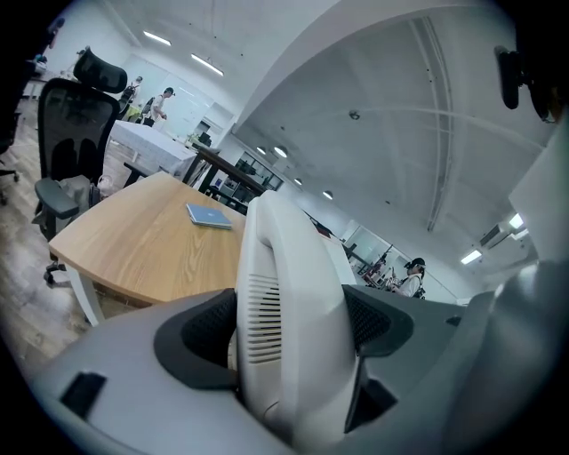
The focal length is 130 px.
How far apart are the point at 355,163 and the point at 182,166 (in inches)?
170.48

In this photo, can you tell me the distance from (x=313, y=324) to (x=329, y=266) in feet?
0.127

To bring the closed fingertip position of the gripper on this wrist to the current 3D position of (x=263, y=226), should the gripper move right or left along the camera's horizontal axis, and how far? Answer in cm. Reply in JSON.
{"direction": "left", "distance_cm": 2.5}

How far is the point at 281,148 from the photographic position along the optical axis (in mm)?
4208

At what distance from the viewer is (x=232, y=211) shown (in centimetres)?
98.2

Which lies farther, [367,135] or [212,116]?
[212,116]

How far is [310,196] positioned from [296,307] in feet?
21.925

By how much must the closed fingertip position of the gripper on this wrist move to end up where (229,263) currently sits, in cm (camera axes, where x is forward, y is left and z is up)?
(38.0, 22.9, -9.6)

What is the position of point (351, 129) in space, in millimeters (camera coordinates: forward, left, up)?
(2677, -1586, 2347)

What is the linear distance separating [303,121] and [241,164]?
3.838 m

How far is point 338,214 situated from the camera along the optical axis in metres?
6.158

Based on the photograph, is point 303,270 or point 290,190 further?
point 290,190

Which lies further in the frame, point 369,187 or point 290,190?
point 290,190

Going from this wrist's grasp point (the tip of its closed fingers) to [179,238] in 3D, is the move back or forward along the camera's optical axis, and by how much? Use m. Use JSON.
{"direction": "forward", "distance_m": 0.287}

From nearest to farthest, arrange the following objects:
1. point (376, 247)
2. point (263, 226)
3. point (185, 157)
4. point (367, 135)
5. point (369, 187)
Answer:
point (263, 226) → point (185, 157) → point (367, 135) → point (369, 187) → point (376, 247)

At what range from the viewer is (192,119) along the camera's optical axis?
314.6 centimetres

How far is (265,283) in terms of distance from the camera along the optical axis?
0.082 metres

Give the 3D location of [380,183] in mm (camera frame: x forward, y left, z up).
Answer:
(3668, -3008, 1334)

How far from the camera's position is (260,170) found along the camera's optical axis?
20.778 feet

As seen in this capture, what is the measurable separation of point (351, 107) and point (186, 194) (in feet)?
11.041

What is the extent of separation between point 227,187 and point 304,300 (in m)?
7.179

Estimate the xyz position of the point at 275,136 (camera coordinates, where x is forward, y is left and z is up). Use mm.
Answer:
(4869, 461, 3621)

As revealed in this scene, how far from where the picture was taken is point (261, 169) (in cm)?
632.7

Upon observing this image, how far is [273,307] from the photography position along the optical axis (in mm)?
76

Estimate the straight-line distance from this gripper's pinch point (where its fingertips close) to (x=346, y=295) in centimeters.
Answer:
4.5

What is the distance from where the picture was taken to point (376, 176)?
3.545m

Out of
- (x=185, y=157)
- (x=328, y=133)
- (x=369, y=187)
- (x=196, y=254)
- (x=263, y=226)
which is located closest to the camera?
(x=263, y=226)
